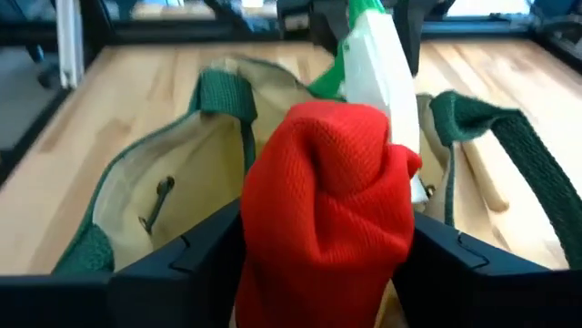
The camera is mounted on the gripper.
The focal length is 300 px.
Input: Do you know how far the fingertips are from the wooden handle near column 482, row 158? Report lengths in inches. Leave out the unit.
Output: 10.2
